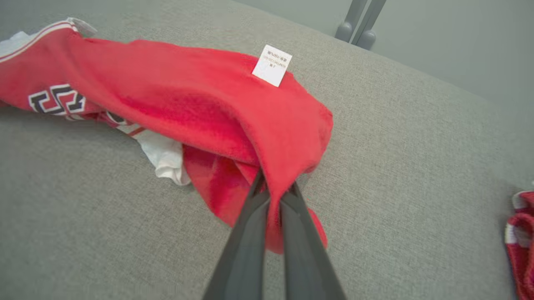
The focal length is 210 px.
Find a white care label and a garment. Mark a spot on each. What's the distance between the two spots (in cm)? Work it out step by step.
White care label: pixel (269, 69), depth ≈ 18.0 cm
Garment: pixel (188, 106), depth ≈ 12.0 cm
Offset across the image ≈ 6.6 cm
Depth offset = 18.0 − 12.0 = 6.0 cm
Distance = √(offset across the image² + depth offset²) = √(6.6² + 6.0²) = 8.9 cm
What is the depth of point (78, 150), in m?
0.20
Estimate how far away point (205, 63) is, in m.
0.16
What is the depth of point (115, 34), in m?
0.27
